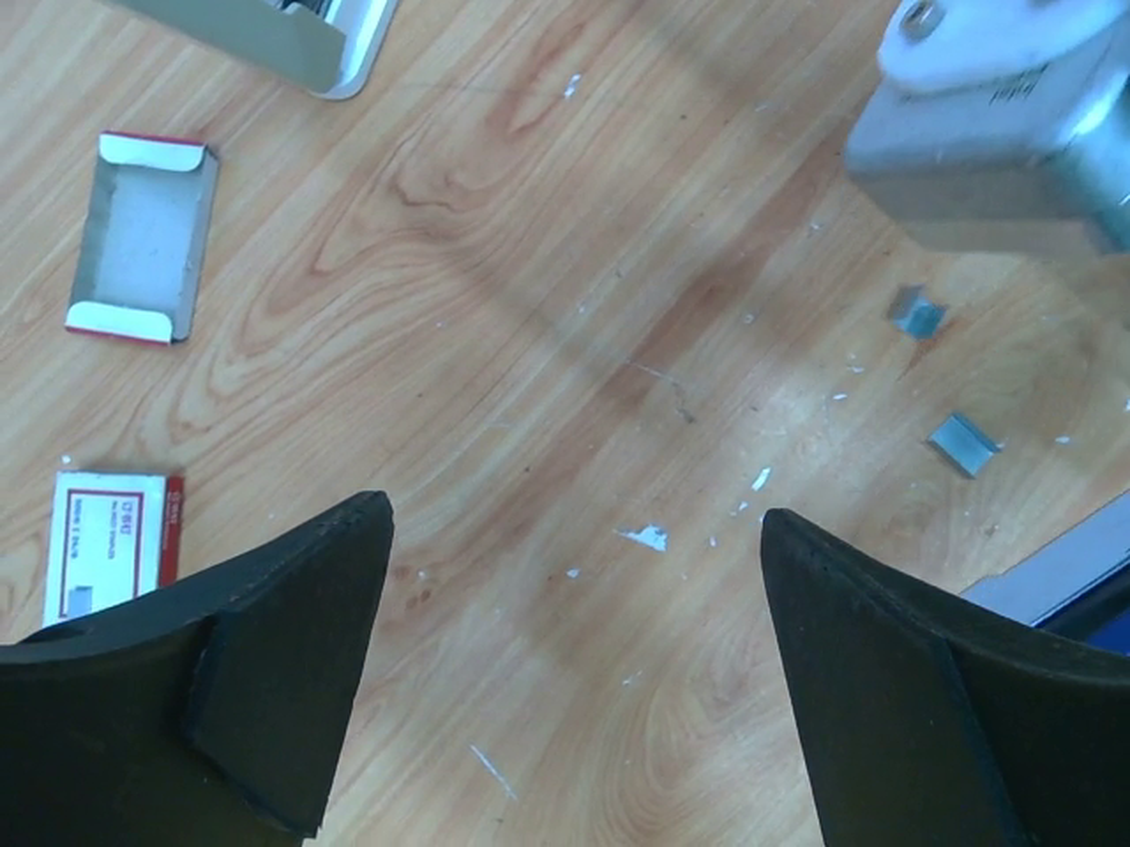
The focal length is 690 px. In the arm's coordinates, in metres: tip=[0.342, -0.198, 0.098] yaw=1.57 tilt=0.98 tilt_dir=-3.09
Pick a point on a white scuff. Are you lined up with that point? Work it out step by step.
White scuff: pixel (654, 537)
Going straight down, the gripper lands at: (593, 510)
Gap right in the picture ≈ 0.020 m
Gap up in the picture ≈ -0.009 m
Picture right, in the arm's axes = (cos(yaw), sin(yaw)) = (cos(1.57), sin(1.57)) = (0.001, 1.000)
Picture up, in the arm's axes = (-sin(yaw), cos(yaw)) = (-1.000, 0.001)
Move = gap right * picture right + gap up * picture up = 0.020 * (0.001, 1.000) + (-0.009) * (-1.000, 0.001) = (0.009, 0.020) m
Target = tip + move = (0.342, -0.198) + (0.009, 0.020) = (0.351, -0.178) m
Distance to move = sqrt(0.009^2 + 0.020^2) = 0.022 m
Lined up (within 0.02 m)? 0.022 >= 0.02, so no
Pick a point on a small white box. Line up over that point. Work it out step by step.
Small white box: pixel (115, 521)
Going straight down, the gripper lands at: (593, 510)
Gap right in the picture ≈ -0.157 m
Gap up in the picture ≈ -0.007 m
Picture right, in the arm's axes = (cos(yaw), sin(yaw)) = (cos(1.57), sin(1.57)) = (0.001, 1.000)
Picture up, in the arm's axes = (-sin(yaw), cos(yaw)) = (-1.000, 0.001)
Move = gap right * picture right + gap up * picture up = -0.157 * (0.001, 1.000) + (-0.007) * (-1.000, 0.001) = (0.007, -0.157) m
Target = tip + move = (0.342, -0.198) + (0.007, -0.157) = (0.349, -0.355) m
Distance to move = sqrt(0.007^2 + (-0.157)^2) = 0.157 m
Lined up before the move (within 0.02 m)? 0.157 >= 0.02, so no
